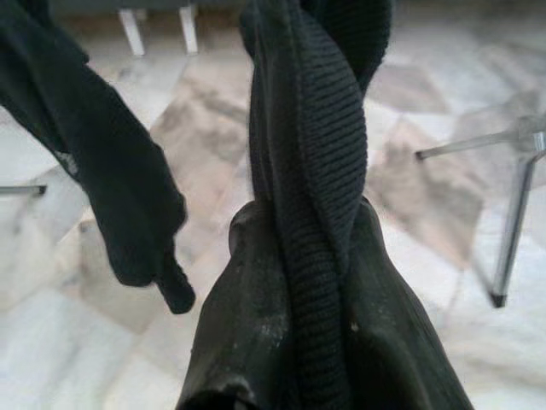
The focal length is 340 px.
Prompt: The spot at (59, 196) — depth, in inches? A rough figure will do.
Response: It's 35 in away.

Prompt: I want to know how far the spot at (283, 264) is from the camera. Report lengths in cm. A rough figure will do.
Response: Its depth is about 6 cm.

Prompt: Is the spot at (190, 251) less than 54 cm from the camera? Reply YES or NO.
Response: NO

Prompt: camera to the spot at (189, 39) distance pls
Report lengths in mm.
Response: I'd say 1150 mm.

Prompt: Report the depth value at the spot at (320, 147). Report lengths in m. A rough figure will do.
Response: The depth is 0.06 m.

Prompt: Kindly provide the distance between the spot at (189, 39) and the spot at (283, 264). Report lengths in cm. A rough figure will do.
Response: Looks like 127 cm.

